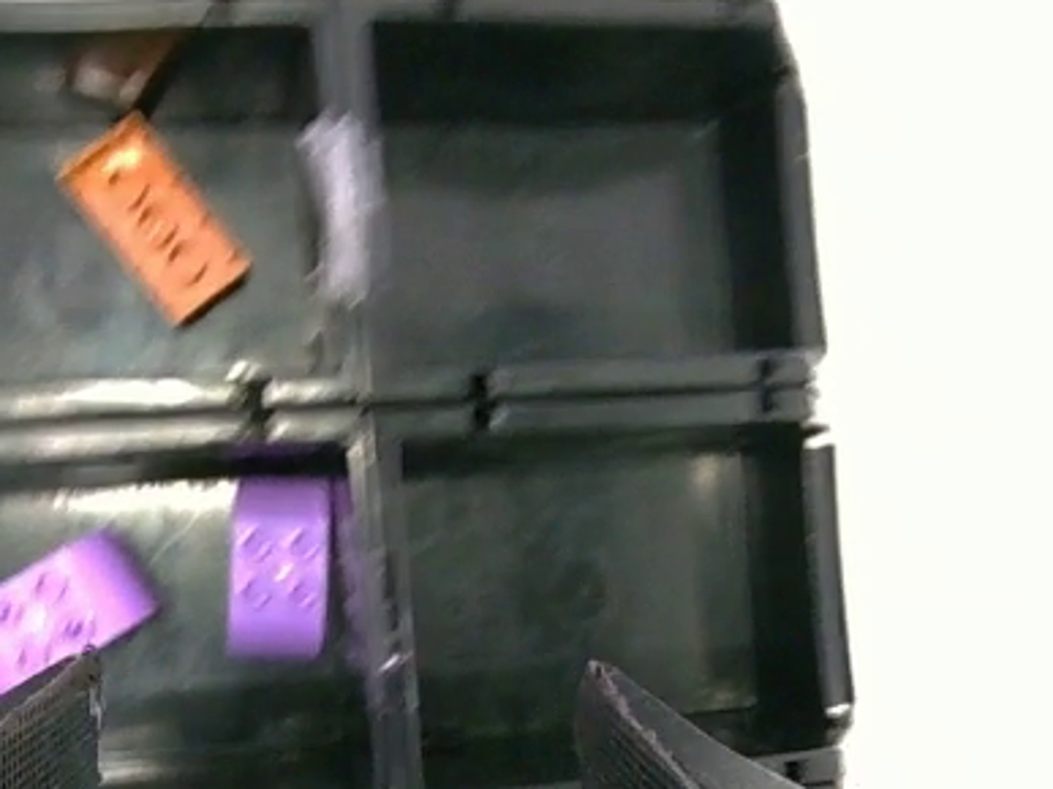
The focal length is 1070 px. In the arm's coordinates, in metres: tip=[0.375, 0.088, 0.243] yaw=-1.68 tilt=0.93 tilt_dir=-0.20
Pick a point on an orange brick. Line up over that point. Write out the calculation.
Orange brick: at (153, 219)
Where the gripper would land: (288, 630)
Error right in the picture ~ -0.048 m
Error up in the picture ~ 0.140 m
Picture right, in the arm's axes = (cos(yaw), sin(yaw)) = (cos(-1.68), sin(-1.68)) = (-0.109, -0.994)
Picture up, in the arm's axes = (-sin(yaw), cos(yaw)) = (0.994, -0.109)
Move = error right * picture right + error up * picture up = -0.048 * (-0.109, -0.994) + 0.140 * (0.994, -0.109) = (0.144, 0.032) m
New position = tip + move = (0.375, 0.088) + (0.144, 0.032) = (0.519, 0.120) m
Length of the move = sqrt(0.144**2 + 0.032**2) = 0.148 m
Lined up before the move (within 0.02 m)? 0.148 >= 0.02, so no
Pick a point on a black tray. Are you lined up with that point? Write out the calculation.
Black tray: at (790, 219)
Where the gripper would land: (288, 630)
Error right in the picture ~ 0.168 m
Error up in the picture ~ 0.141 m
Picture right, in the arm's axes = (cos(yaw), sin(yaw)) = (cos(-1.68), sin(-1.68)) = (-0.109, -0.994)
Picture up, in the arm's axes = (-sin(yaw), cos(yaw)) = (0.994, -0.109)
Move = error right * picture right + error up * picture up = 0.168 * (-0.109, -0.994) + 0.141 * (0.994, -0.109) = (0.122, -0.182) m
New position = tip + move = (0.375, 0.088) + (0.122, -0.182) = (0.497, -0.094) m
Length of the move = sqrt(0.122**2 + (-0.182)**2) = 0.219 m
Lined up (within 0.02 m)? 0.219 >= 0.02, so no
